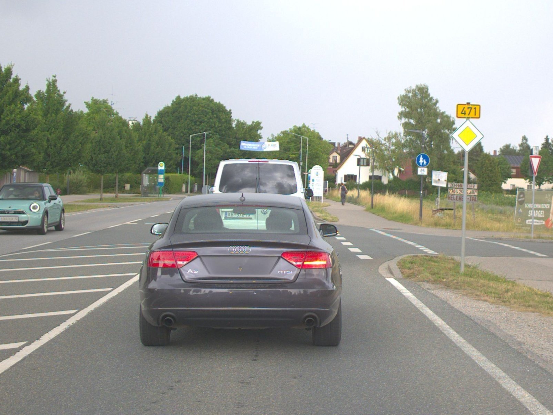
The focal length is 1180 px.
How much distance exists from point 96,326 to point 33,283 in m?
5.42

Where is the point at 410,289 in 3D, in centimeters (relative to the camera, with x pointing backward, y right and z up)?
(-1699, 192, -117)

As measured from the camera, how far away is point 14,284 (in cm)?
1720

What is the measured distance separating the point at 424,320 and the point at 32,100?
46.2 m

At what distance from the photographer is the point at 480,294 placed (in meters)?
16.7

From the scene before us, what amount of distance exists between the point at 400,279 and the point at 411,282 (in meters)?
0.49

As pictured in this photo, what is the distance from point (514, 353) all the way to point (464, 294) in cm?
613

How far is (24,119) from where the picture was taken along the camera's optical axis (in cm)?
5515

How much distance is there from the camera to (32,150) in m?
55.6

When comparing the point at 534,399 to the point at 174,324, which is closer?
the point at 534,399

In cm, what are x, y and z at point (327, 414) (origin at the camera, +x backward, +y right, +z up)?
(-780, 34, -135)

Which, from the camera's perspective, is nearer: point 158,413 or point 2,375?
point 158,413

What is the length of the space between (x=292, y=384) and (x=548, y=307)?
7.25m

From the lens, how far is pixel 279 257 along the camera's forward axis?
9739 mm

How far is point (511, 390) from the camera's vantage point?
8741 millimetres

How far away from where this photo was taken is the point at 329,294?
9.79 metres

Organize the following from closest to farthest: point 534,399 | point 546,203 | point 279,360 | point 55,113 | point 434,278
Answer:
1. point 534,399
2. point 279,360
3. point 434,278
4. point 546,203
5. point 55,113

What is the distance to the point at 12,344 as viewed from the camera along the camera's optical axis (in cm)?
1094

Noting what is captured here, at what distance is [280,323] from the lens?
9635mm

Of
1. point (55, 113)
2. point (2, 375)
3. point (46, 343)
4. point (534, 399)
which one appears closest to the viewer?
point (534, 399)

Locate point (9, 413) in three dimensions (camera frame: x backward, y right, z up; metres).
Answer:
(-7.78, -1.74, -1.34)

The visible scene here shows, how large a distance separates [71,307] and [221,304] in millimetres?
5037

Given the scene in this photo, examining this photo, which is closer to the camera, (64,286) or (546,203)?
(64,286)
